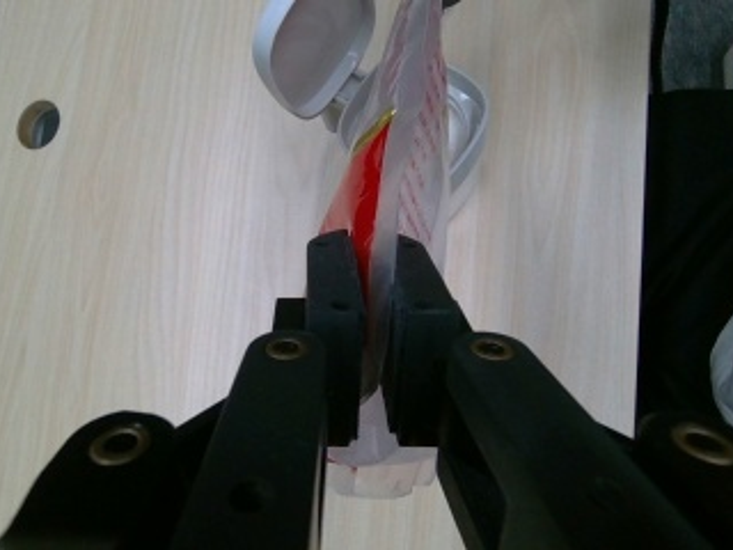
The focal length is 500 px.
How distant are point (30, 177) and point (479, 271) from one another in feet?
1.352

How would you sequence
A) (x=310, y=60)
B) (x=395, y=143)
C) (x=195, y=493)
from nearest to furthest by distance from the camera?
(x=195, y=493) → (x=395, y=143) → (x=310, y=60)

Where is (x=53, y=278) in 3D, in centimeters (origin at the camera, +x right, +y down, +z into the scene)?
(-27.9, 0.3, 42.2)

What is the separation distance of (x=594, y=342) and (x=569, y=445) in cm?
31.5

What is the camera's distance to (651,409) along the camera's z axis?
1.393 ft

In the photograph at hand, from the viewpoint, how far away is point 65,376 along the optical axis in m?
0.407

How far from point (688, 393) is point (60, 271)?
53.1 centimetres

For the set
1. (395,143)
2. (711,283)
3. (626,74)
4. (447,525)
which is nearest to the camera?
(395,143)

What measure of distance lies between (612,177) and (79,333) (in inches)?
17.23

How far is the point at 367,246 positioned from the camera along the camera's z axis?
0.339ft

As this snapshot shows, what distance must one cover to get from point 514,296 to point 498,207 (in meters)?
0.065

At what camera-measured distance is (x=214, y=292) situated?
39.5 centimetres

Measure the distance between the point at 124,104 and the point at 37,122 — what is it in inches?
3.81

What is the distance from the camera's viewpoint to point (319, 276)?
0.095 meters

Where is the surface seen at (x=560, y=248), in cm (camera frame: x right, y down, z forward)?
(13.4, -1.8, 35.6)

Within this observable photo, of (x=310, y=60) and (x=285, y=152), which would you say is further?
(x=285, y=152)

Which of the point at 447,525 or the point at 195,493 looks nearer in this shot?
the point at 195,493

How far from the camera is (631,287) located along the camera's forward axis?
1.133 feet

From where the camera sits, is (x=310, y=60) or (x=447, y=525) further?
(x=447, y=525)

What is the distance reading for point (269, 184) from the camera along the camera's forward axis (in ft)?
1.310

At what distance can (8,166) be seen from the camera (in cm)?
44.7

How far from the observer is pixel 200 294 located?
39.6 centimetres

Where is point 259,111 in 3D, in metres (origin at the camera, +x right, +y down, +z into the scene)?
(-0.090, -0.137, 0.410)
